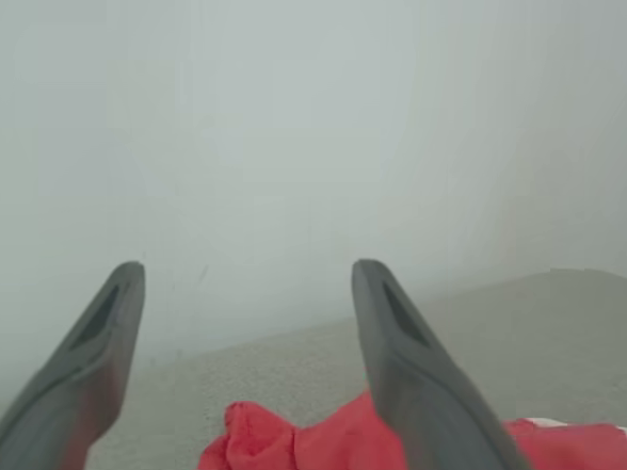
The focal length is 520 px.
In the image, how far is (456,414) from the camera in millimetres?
72

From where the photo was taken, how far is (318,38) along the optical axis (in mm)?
528

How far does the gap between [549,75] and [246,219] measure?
17.64 inches

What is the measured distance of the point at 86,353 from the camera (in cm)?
7.8

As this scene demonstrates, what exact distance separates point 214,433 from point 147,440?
0.042 meters

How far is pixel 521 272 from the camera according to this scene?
828mm

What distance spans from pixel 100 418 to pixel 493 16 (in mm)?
665

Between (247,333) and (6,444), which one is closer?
(6,444)

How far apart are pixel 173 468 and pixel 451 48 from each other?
537 millimetres

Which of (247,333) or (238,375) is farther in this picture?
(247,333)

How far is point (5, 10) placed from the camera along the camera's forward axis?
378mm

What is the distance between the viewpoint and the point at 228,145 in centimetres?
51.5

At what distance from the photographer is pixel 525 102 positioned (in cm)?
71.0

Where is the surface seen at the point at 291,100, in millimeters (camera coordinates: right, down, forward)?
(-23, -136, 535)

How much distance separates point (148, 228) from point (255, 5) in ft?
0.763

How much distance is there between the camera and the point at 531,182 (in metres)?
0.769

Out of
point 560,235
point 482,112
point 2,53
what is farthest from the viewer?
point 560,235

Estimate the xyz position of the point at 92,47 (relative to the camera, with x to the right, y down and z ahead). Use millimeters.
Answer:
(-185, -158, 419)

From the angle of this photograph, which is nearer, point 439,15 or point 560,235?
point 439,15

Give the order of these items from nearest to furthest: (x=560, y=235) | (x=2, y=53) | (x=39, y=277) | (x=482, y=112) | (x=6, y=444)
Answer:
(x=6, y=444) → (x=2, y=53) → (x=39, y=277) → (x=482, y=112) → (x=560, y=235)

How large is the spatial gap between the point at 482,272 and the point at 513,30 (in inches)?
12.74

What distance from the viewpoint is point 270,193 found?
0.557 m

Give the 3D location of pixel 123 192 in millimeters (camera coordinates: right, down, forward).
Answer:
(-179, -41, 472)
